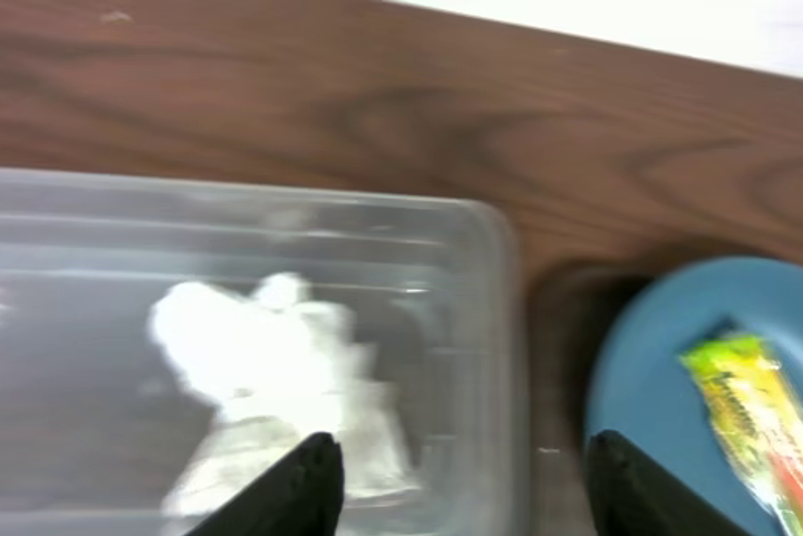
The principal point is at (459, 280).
From the spot where the gripper fingertips meet, where is the yellow-green snack wrapper? I want three numbers in cm, along the camera axes x right, y down, z forward.
=> (16.9, 5.6, 17.1)
